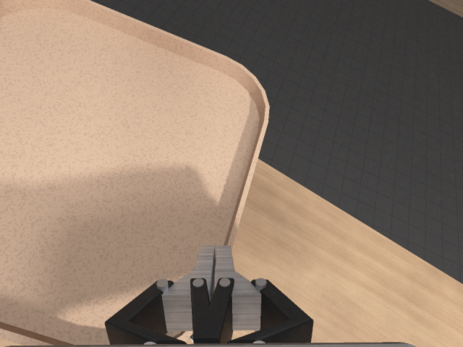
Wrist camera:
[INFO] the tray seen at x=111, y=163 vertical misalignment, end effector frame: Up: 3 centimeters.
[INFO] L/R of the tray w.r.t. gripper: Left.
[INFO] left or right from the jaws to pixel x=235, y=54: Right.
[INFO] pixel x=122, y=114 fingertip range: 13 centimeters.
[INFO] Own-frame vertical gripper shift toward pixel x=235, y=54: Up.
